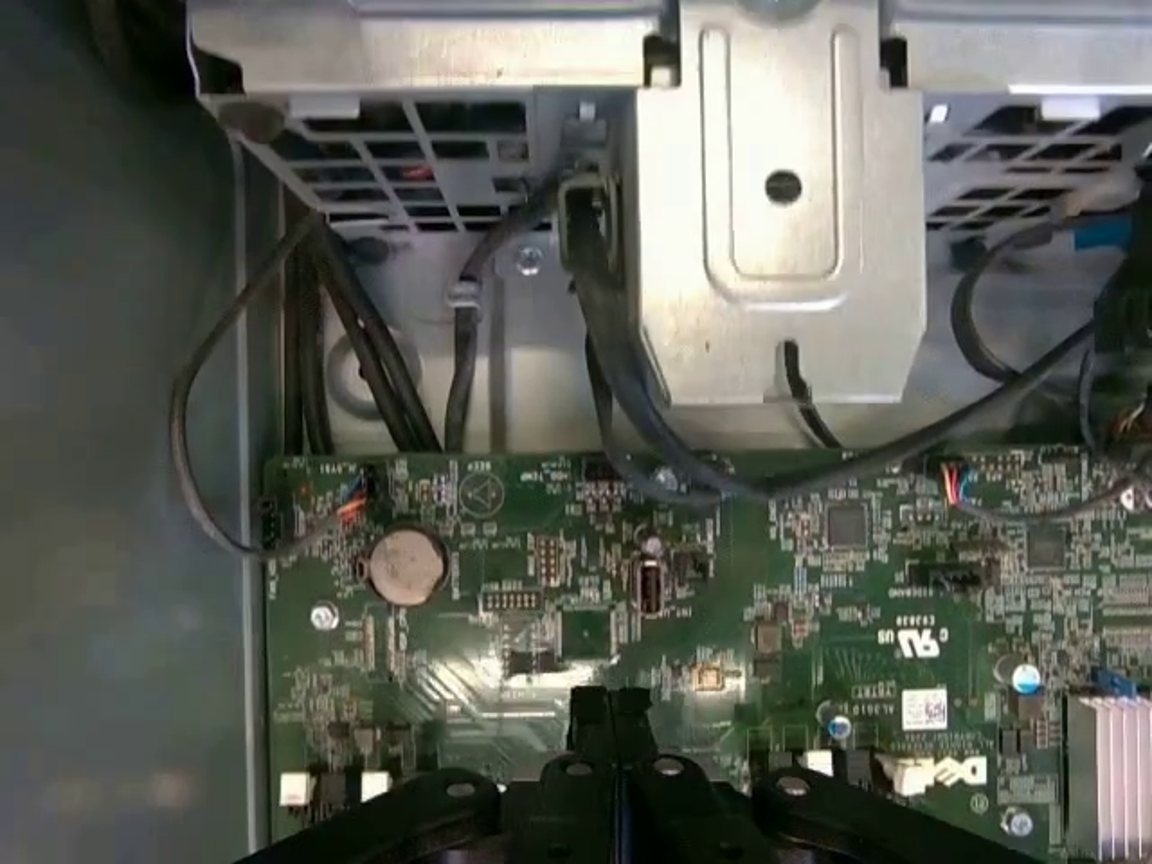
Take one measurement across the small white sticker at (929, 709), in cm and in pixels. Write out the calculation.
Physical size ≈ 1.3 cm
Edge pixels: (902, 709), (947, 709)
Size in pixels = 947 - 902 = 45 px
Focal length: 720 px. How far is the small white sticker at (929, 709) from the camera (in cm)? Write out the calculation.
Distance = focal length × physical size / size in pixels = 720 × 1.3 / 45 = 20.8 cm
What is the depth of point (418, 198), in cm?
17.6
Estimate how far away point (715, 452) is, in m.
0.20
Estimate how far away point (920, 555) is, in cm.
20.4
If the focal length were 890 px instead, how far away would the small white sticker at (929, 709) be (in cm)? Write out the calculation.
Distance = focal length × physical size / size in pixels = 890 × 1.3 / 45 = 25.7 cm
